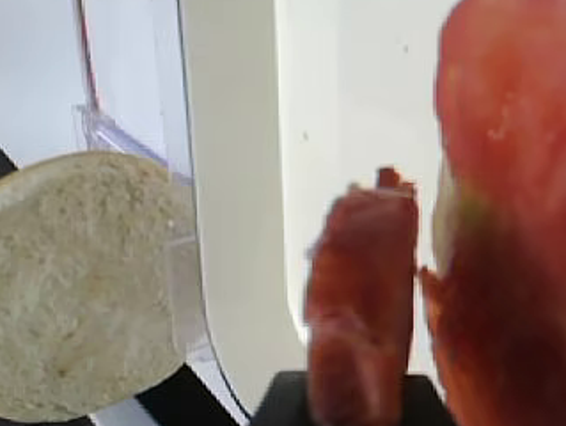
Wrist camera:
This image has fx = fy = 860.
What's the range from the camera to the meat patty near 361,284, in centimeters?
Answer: Roughly 9.8 cm from the viewpoint.
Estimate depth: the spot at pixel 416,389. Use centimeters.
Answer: That's 10.9 cm.
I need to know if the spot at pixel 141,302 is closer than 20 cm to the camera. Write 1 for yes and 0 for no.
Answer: 0
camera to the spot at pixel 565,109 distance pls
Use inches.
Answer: Approximately 4.5 in.
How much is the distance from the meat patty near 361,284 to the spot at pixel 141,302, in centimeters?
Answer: Roughly 20.5 cm.
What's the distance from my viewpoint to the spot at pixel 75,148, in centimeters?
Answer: Estimated at 45.7 cm.
